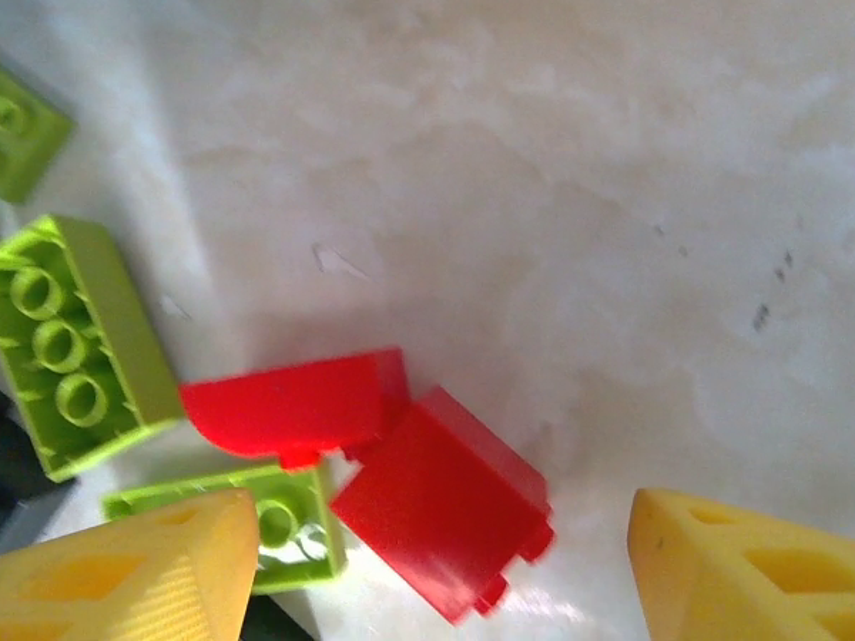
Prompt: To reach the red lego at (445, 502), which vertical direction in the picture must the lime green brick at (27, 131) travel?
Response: down

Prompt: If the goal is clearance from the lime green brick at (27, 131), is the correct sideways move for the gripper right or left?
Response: right

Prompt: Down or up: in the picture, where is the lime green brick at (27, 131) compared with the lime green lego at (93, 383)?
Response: up

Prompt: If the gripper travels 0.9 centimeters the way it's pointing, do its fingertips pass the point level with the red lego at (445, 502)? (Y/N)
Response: N

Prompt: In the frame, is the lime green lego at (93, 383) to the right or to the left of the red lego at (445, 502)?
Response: left

